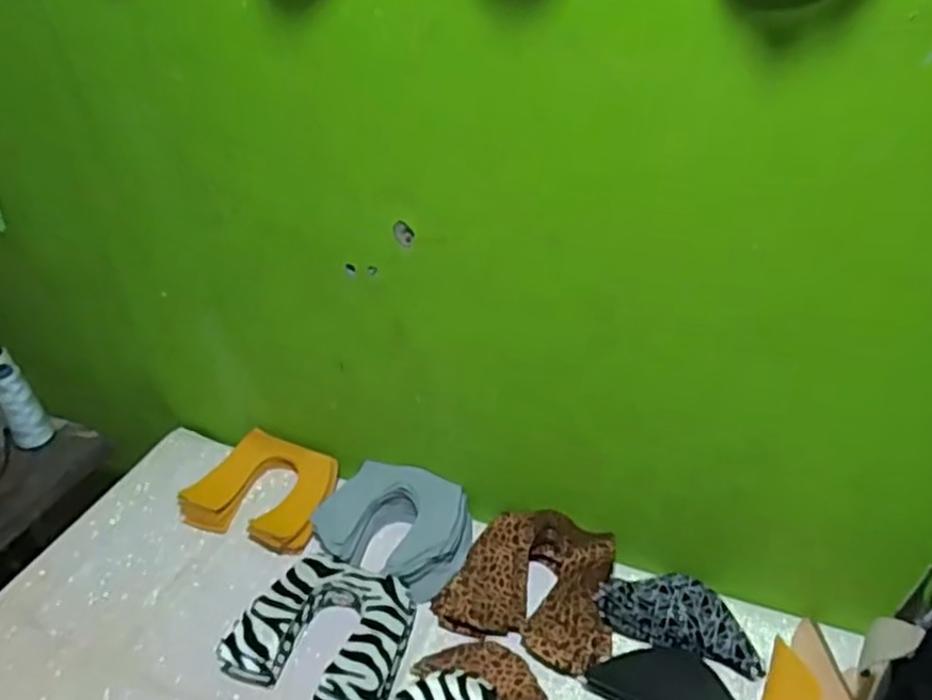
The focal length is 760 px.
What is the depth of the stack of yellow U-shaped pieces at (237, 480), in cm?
86.1
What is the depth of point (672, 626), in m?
0.698
